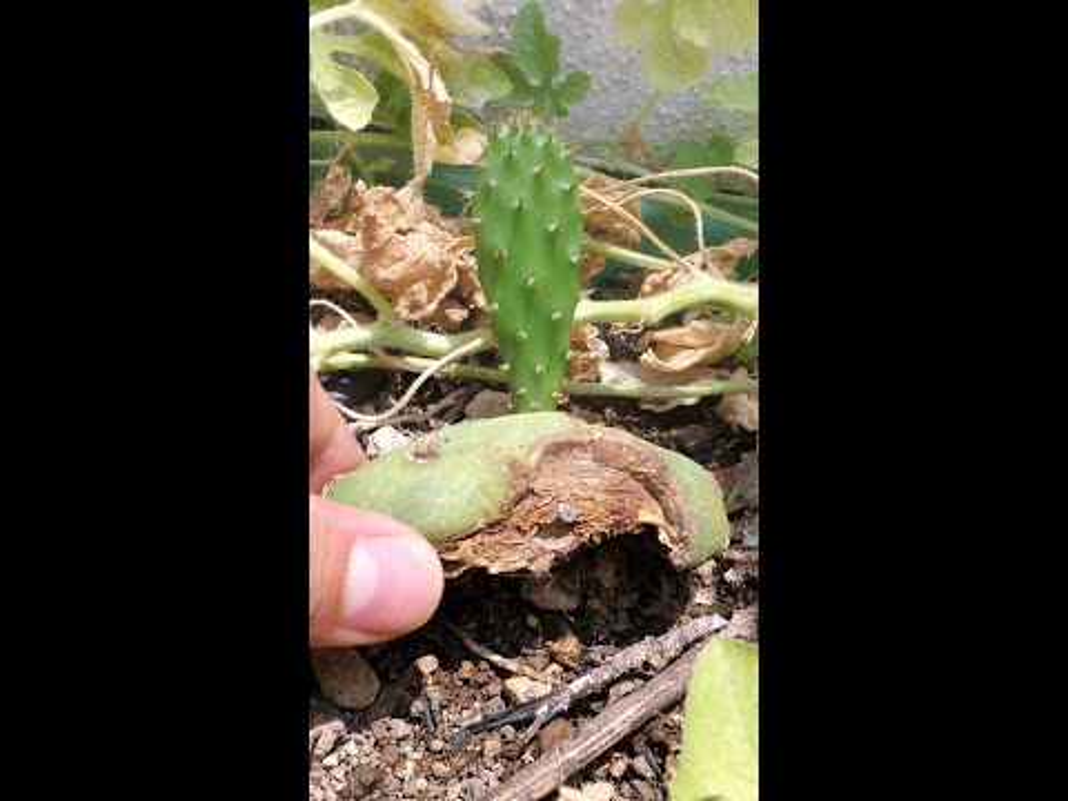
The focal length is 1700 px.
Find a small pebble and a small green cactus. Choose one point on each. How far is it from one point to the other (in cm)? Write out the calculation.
Small pebble: at (345, 677), depth ≈ 24.7 cm
Small green cactus: at (530, 256), depth ≈ 29.0 cm
Offset in the image plane ≈ 7.0 cm
Depth offset = 29.0 - 24.7 = 4.3 cm
Distance = sqrt(offset in the image plane^2 + depth offset^2) = sqrt(7.0^2 + 4.3^2) = 8.2 cm
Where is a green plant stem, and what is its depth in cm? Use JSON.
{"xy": [581, 314], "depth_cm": 30.6}
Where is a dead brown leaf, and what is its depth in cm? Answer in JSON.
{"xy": [408, 252], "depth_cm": 31.0}
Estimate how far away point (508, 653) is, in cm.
25.3
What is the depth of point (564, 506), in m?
0.25
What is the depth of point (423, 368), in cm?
30.9
